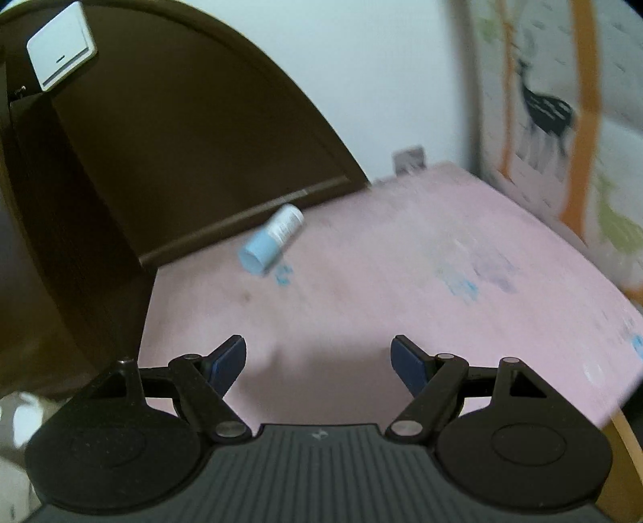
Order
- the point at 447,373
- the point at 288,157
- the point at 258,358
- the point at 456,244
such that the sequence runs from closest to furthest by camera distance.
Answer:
the point at 447,373, the point at 258,358, the point at 456,244, the point at 288,157

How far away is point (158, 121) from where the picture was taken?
0.888 ft

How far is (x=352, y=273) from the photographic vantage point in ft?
0.939

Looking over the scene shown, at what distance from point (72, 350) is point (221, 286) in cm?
18.1

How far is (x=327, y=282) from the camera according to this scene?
0.285 meters

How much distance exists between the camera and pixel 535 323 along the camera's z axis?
0.622 ft

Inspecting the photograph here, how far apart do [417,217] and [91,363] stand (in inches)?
15.13

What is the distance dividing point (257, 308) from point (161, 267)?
0.201 meters

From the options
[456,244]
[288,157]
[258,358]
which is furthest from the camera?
[288,157]

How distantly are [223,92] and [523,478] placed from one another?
14.29 inches

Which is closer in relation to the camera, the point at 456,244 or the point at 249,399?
the point at 249,399

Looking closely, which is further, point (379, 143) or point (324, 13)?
point (379, 143)

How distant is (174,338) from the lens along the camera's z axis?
0.275m

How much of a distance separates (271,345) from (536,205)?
12.79 inches

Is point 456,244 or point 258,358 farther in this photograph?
point 456,244

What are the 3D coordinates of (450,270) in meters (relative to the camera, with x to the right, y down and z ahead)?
(0.120, 0.003, 0.256)

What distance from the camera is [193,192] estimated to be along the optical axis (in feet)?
1.107

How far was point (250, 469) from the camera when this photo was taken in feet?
0.153

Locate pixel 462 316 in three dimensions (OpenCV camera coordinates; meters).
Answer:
(0.114, 0.039, 0.217)

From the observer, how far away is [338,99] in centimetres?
34.3

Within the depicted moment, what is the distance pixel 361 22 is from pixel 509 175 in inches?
10.70

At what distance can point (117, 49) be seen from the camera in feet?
0.656

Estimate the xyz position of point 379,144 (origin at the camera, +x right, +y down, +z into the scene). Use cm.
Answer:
(8.5, -17.6, 39.5)
